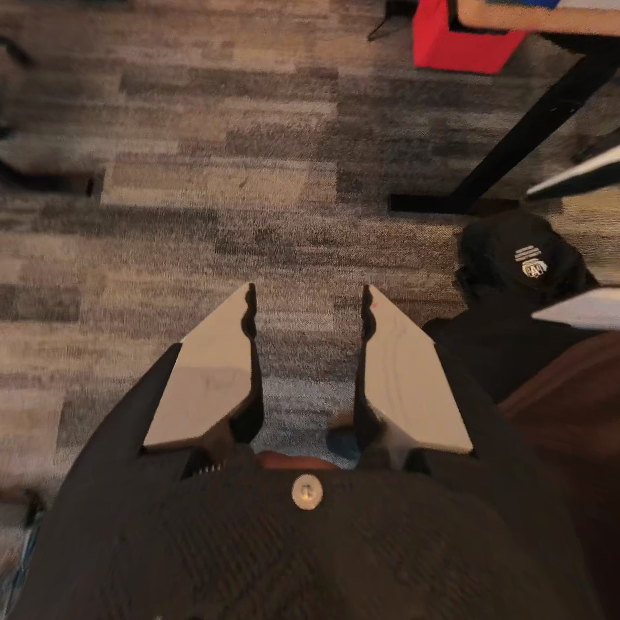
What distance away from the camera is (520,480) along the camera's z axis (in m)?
0.055

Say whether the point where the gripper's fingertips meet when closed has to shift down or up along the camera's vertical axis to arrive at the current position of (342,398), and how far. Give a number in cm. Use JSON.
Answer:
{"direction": "down", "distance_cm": 35.5}

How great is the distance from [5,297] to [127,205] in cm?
58.0

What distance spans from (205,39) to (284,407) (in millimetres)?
1723

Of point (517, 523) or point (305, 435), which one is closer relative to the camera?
point (517, 523)

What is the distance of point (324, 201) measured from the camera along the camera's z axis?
3.695 feet

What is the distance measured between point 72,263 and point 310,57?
4.633ft

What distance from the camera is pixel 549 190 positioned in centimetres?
14.9

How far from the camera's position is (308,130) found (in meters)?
1.180

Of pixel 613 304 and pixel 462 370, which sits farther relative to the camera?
pixel 613 304

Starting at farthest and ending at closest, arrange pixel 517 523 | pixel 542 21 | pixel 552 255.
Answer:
1. pixel 552 255
2. pixel 542 21
3. pixel 517 523

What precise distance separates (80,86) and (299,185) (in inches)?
43.65

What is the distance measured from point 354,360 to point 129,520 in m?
1.007

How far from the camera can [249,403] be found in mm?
71

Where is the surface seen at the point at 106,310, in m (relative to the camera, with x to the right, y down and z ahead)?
(-0.803, 0.001, 1.026)

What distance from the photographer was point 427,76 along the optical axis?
1239mm

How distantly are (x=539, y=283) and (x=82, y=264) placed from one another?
1712 millimetres

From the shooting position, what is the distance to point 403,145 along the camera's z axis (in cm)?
117.8

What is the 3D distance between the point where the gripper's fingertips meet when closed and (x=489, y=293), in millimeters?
1121

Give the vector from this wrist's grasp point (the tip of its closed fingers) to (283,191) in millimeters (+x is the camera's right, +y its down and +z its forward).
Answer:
(-114, -497, 977)

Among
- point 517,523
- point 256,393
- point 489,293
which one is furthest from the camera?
point 489,293

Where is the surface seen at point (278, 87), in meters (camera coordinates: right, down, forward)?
(-0.147, -1.033, 1.211)

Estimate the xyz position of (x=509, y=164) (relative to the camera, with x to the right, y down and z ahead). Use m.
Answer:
(0.637, -0.463, 0.830)

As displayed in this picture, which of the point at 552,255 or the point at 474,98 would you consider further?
the point at 474,98

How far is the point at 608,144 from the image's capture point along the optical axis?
109.0 centimetres

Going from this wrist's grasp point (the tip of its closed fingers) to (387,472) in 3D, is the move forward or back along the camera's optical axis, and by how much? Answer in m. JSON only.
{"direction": "back", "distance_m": 0.100}

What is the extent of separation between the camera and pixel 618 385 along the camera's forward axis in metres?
0.203
